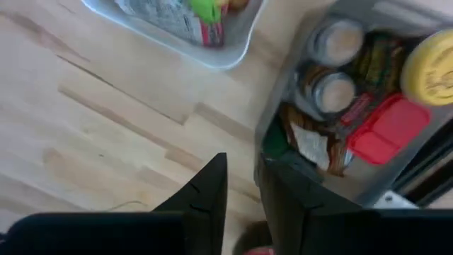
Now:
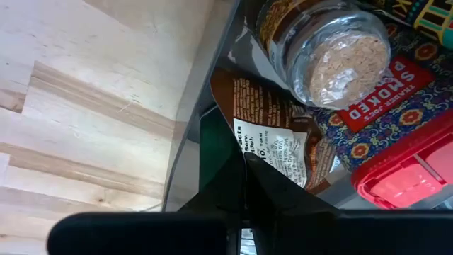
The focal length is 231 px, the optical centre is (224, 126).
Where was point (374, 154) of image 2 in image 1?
[353, 131]
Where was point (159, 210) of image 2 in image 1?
[234, 201]
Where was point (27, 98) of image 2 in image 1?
[189, 118]
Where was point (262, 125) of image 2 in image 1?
[303, 128]
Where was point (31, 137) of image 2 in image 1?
[181, 139]
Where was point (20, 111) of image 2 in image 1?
[182, 124]
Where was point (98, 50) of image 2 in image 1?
[225, 95]
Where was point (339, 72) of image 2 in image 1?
[331, 96]
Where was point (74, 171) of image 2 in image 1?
[193, 163]
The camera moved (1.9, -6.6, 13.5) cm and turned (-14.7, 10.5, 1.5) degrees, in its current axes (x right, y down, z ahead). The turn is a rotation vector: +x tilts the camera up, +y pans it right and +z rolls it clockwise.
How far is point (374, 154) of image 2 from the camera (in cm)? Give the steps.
Same point in image 1: (353, 131)
Lens distortion: small
Corrected for the turn = (353, 131) rotated by (14.7, -10.5, -1.5) degrees = (304, 70)
Parallax in y = 70 - 154 = -84 px
Pixels from centre = 70 - 126 = -56 px
Depth = (focal length * move down - pixels from centre * move ahead) / parallax = (231 * (-6.6) - (-56) * 13.5) / (-84) = (-1524.6 - (-756)) / (-84) = -768.6 / (-84) = 9.2 cm
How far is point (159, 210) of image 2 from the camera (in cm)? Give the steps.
Same point in image 1: (234, 201)
Lens distortion: small
Corrected for the turn = (234, 201) rotated by (14.7, -10.5, -1.5) degrees = (193, 140)
Parallax in y = 140 - 210 = -70 px
Pixels from centre = 140 - 126 = 14 px
Depth = (focal length * move down - pixels from centre * move ahead) / parallax = (231 * (-6.6) - 14 * 13.5) / (-70) = (-1524.6 - 189) / (-70) = -1713.6 / (-70) = 24.5 cm
